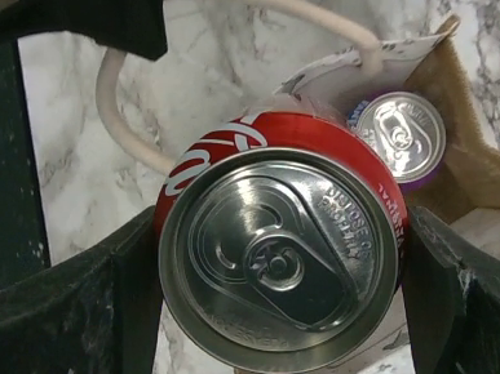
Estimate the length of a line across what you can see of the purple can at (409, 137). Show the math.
True size ≈ 5.4 cm
Opposite edges: (377, 98), (435, 168)
Apparent size = √((435 - 377)² + (168 - 98)²) = 91 px
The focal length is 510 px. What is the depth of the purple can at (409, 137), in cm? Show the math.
Depth = focal length · true size / apparent size = 510 · 5.4 / 91 = 30.3 cm
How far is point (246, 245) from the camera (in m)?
0.115
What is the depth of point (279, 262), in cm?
11.5
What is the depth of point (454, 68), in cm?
27.0
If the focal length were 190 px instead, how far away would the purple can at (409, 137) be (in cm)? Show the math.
Depth = focal length · true size / apparent size = 190 · 5.4 / 91 = 11.3 cm
